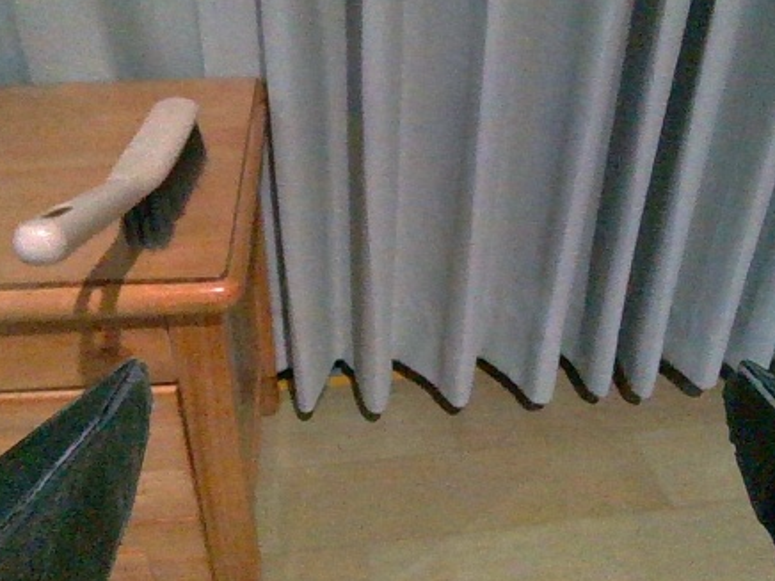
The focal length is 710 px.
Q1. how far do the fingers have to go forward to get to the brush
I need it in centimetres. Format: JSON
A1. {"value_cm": 34.7}

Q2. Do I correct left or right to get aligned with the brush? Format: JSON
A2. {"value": "left"}

